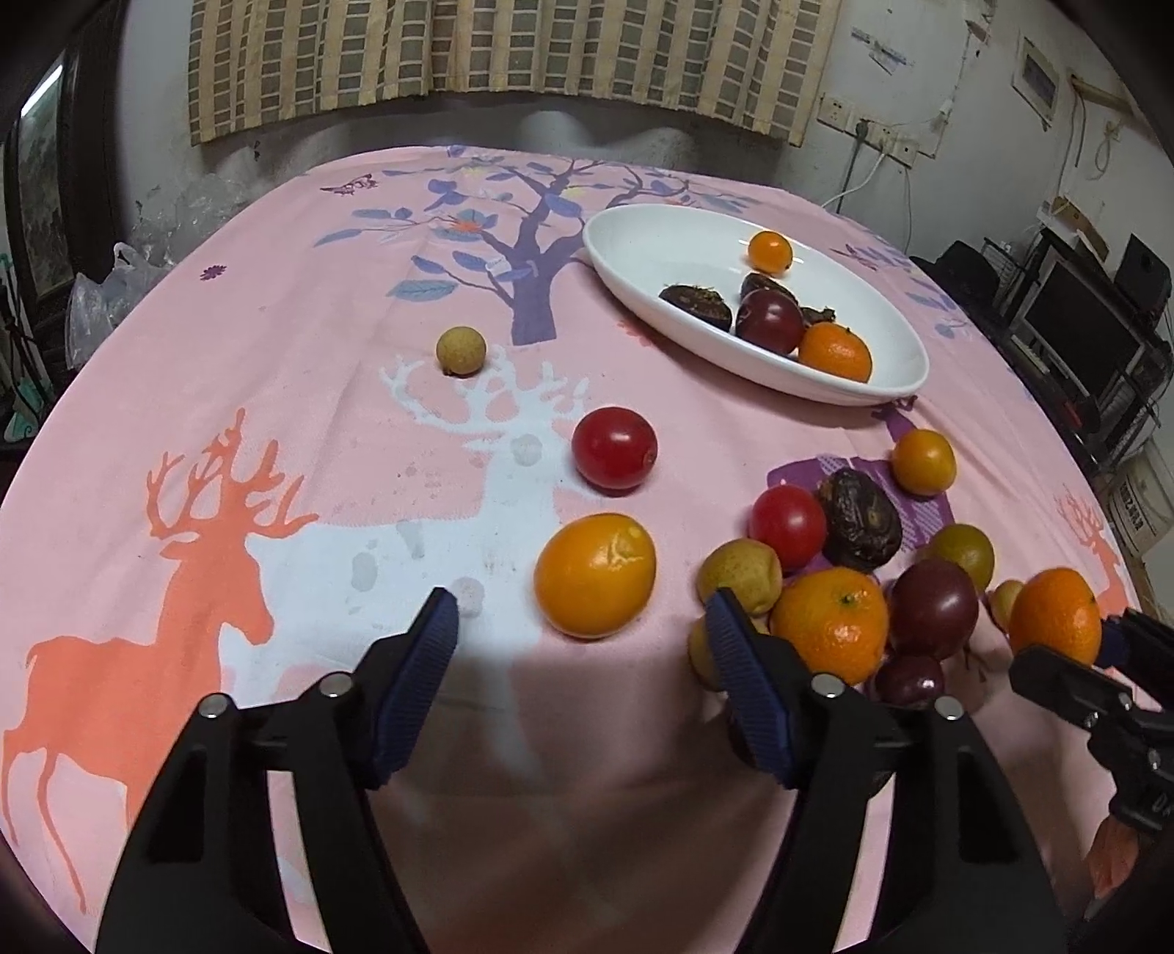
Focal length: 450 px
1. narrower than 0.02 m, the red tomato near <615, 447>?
No.
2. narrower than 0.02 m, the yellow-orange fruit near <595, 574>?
No.
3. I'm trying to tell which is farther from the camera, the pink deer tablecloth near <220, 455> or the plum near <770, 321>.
The plum sits farther back.
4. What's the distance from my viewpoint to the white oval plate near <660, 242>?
Looks like 31.9 cm.
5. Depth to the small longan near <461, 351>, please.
19.7 cm or so.
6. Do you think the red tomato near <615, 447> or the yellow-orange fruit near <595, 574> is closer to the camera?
Should be the yellow-orange fruit.
